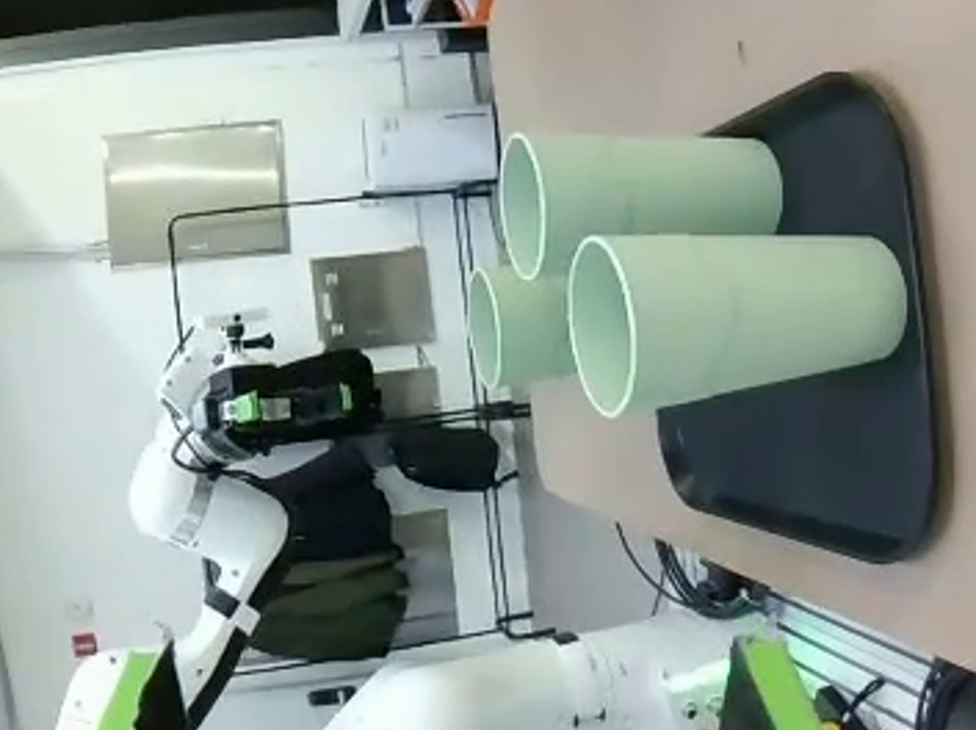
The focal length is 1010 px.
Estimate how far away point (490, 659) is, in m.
0.972
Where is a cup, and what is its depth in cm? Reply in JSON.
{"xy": [684, 319], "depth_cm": 43.4}
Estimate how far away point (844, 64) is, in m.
0.493
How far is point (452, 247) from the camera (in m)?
4.374
